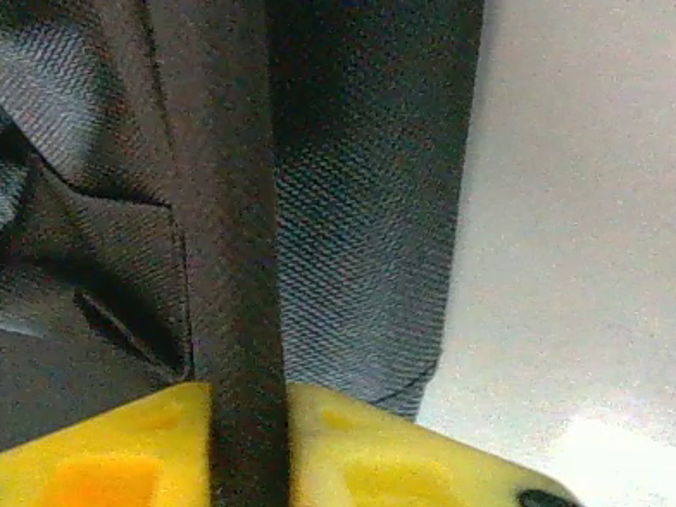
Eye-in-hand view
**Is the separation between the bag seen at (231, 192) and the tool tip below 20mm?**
no

